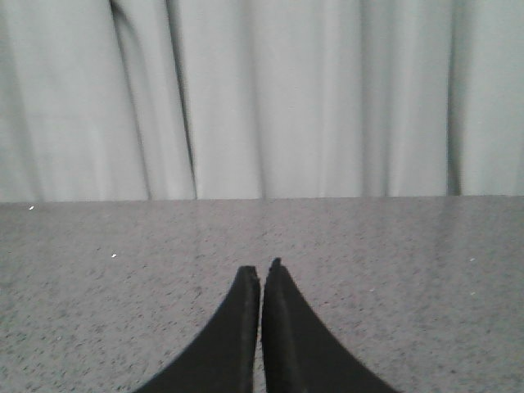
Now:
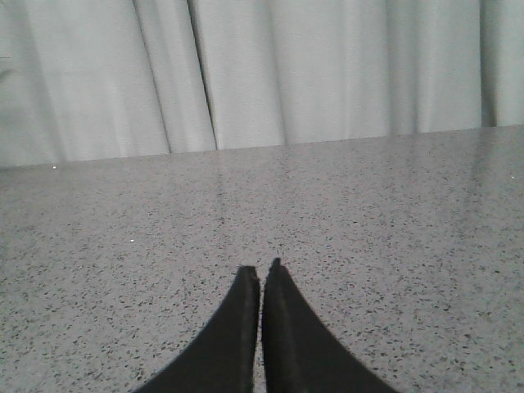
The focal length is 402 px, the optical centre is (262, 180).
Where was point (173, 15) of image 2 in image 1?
[160, 70]
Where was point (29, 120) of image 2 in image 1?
[8, 160]
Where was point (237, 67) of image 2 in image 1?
[221, 123]
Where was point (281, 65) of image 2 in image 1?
[263, 122]
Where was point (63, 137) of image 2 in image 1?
[41, 177]
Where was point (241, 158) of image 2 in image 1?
[219, 211]
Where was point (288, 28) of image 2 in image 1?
[271, 88]
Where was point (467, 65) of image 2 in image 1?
[437, 135]
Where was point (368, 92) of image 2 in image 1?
[344, 154]
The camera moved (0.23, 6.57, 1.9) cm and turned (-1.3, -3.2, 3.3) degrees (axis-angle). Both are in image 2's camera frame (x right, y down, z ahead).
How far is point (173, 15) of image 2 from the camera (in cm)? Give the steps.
Match in image 1: (160, 70)
Lens distortion: small
Without the rotation = (160, 70) rotated by (1.3, 3.2, -3.3) degrees = (177, 67)
Shift in y = 67 − 15 = 52 px
Pixels from centre = 67 − 180 = -113 px
Depth = (focal length × move down − pixels from centre × move ahead) ÷ shift = (402 × 6.57 − (-113) × 1.9) ÷ 52 = (2641.14 − (-214.7)) ÷ 52 = 2855.84 ÷ 52 = 54.9 cm
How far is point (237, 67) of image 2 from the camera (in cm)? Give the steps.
Match in image 1: (221, 123)
Lens distortion: small
Without the rotation = (221, 123) rotated by (1.3, 3.2, -3.3) degrees = (240, 116)
Shift in y = 116 − 67 = 49 px
Pixels from centre = 116 − 180 = -64 px
Depth = (focal length × move down − pixels from centre × move ahead) ÷ shift = (402 × 6.57 − (-64) × 1.9) ÷ 49 = (2641.14 − (-121.6)) ÷ 49 = 2762.74 ÷ 49 = 56.4 cm
